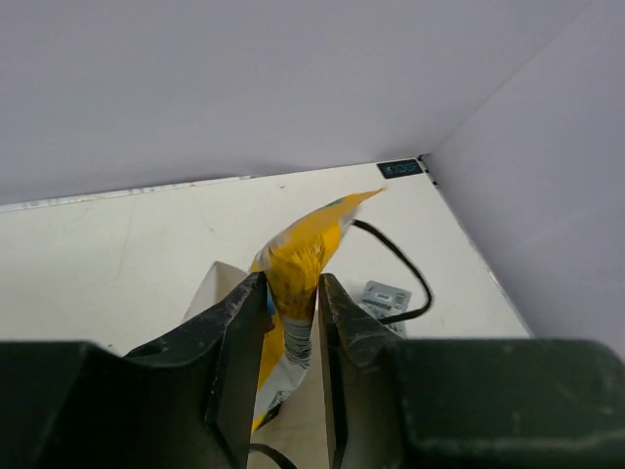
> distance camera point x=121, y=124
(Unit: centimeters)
37.8
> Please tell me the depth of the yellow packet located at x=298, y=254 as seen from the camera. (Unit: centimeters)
13.5
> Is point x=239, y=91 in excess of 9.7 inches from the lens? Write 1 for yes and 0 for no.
1
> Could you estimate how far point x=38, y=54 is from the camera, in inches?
11.2
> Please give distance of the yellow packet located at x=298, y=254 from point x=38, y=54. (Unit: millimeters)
286
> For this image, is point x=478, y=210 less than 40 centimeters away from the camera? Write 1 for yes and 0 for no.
0
